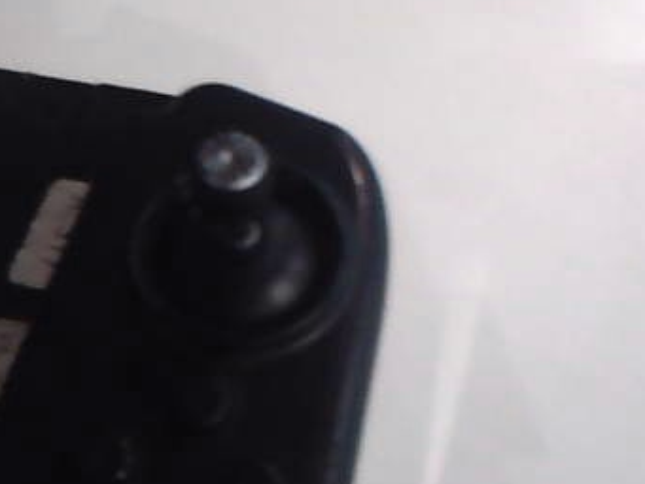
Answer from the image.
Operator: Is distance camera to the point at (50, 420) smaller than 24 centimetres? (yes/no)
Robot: yes
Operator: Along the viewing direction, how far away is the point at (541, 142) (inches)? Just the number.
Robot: 6.6
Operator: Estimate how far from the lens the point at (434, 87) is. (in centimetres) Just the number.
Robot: 17.3
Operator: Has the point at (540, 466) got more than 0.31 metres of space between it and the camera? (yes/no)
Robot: no
